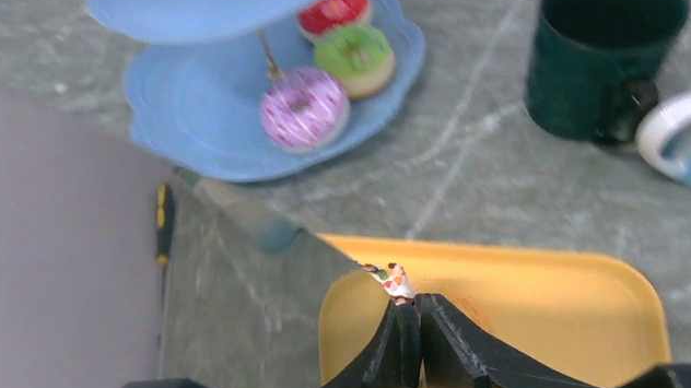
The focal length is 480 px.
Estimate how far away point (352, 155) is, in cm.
37.3
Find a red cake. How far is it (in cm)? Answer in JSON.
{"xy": [343, 10], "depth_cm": 40.5}
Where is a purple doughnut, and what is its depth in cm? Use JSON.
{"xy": [305, 101], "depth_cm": 35.4}
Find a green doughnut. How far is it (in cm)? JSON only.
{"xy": [353, 51], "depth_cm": 37.7}
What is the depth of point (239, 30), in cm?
28.6
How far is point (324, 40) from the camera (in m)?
0.389
